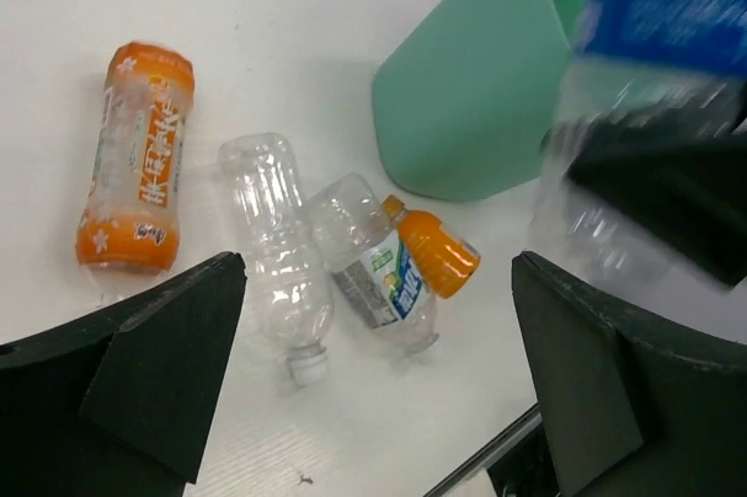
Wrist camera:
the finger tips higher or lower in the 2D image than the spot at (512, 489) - higher
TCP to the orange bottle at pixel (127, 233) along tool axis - 10.6 cm
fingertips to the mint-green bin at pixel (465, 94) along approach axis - 28.8 cm
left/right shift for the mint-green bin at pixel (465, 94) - 7.1 cm to the right
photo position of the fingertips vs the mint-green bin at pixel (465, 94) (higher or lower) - lower
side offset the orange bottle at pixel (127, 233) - 17.3 cm to the left
